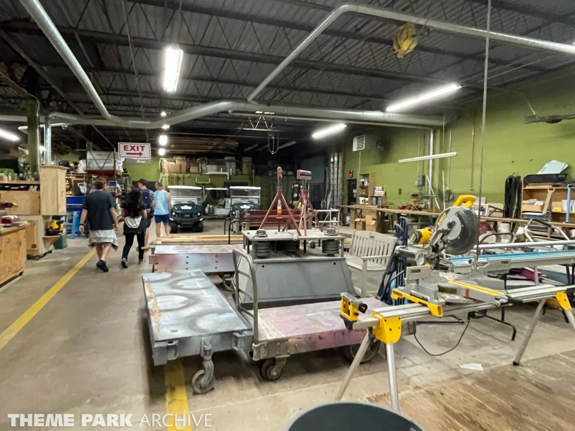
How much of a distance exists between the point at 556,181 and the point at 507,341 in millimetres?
4941

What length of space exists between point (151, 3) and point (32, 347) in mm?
5050

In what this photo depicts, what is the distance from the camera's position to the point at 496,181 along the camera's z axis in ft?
28.7

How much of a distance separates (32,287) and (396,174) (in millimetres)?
11199

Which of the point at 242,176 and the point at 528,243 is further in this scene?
the point at 242,176

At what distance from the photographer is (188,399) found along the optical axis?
8.22 ft

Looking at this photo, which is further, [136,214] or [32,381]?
[136,214]

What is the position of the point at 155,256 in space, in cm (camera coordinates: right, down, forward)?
(-203, 63, 504)

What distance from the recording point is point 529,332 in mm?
2864

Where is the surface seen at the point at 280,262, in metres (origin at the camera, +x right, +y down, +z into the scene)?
(-0.08, 0.60, 4.19)

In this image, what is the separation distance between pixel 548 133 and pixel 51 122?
1256 cm

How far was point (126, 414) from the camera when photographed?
2.32 metres

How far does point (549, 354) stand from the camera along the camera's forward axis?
3286 millimetres

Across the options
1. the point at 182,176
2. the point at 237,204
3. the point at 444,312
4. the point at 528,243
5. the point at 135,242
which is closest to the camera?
the point at 444,312

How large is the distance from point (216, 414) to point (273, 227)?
3355 millimetres

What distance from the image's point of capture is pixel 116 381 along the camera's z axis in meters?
2.71

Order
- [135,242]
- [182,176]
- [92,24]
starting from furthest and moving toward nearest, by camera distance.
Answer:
1. [182,176]
2. [135,242]
3. [92,24]

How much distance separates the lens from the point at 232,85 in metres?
9.51

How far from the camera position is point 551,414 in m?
2.38

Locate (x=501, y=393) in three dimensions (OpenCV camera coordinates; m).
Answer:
(1.68, 1.40, 2.62)

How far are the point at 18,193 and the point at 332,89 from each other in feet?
26.8

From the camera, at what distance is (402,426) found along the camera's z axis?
1.51m

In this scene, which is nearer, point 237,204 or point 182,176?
point 237,204
